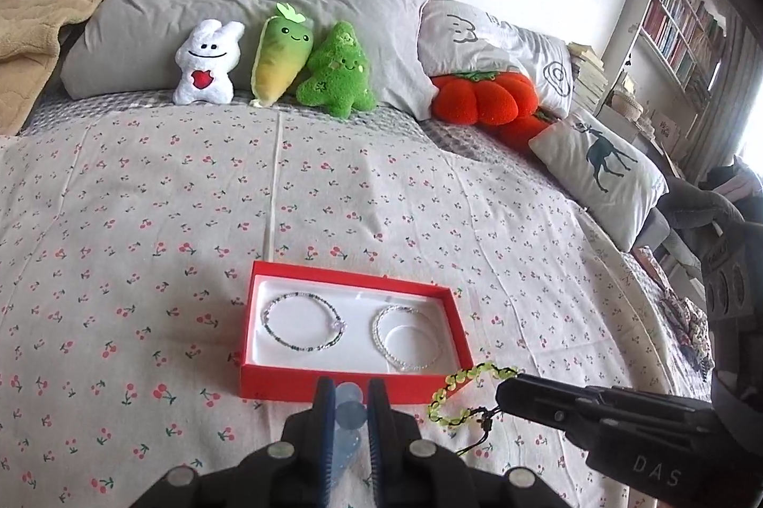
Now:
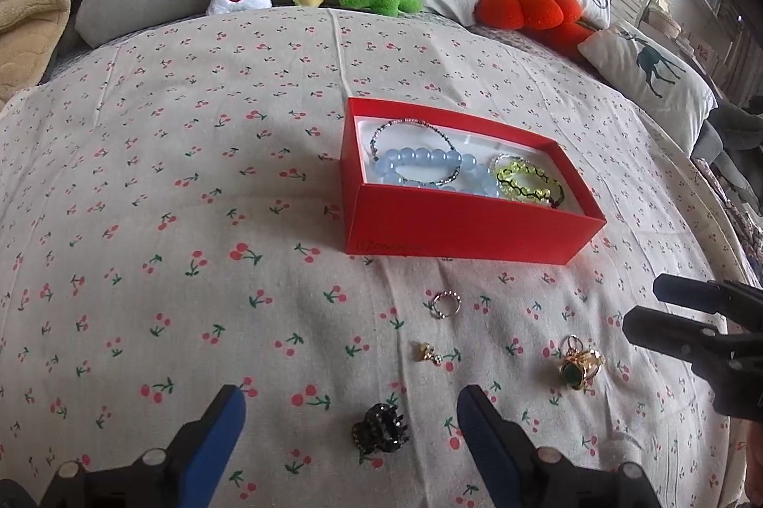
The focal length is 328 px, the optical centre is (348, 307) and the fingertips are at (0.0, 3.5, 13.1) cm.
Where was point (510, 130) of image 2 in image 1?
[404, 283]
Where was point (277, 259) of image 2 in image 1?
[187, 400]
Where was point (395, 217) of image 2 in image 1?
[272, 384]
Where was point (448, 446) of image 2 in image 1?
out of view
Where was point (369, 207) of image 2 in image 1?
[250, 379]
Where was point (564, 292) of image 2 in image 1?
[432, 431]
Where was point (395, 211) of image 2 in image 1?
[271, 381]
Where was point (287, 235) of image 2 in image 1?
[197, 379]
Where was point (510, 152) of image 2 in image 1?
[399, 304]
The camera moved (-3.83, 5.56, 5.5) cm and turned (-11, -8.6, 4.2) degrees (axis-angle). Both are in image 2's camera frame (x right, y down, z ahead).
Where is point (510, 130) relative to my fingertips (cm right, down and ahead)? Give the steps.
In image 1: (404, 283)
Lens distortion: too large to triangulate
Depth ≈ 18.9 cm
Right of the camera ≈ 11.6 cm
Down from the camera ≈ -12.7 cm
From the fingertips = (right, down, depth) − fingertips = (11.6, -12.7, 18.9) − (0.0, 3.5, 13.1) = (11.6, -16.2, 5.8) cm
Between the fingers? no
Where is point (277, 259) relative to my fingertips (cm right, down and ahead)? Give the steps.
In image 1: (187, 400)
Lens distortion: too large to triangulate
Depth ≈ 16.8 cm
Right of the camera = (x − centre x) × depth ÷ focal length = (277 − 348) × 16.8 ÷ 328 = -3.6 cm
Down from the camera = (y − centre y) × depth ÷ focal length = (259 − 307) × 16.8 ÷ 328 = -2.5 cm
From the fingertips = (right, down, depth) − fingertips = (-3.6, -2.5, 16.8) − (0.0, 3.5, 13.1) = (-3.6, -6.0, 3.7) cm
Between the fingers? no
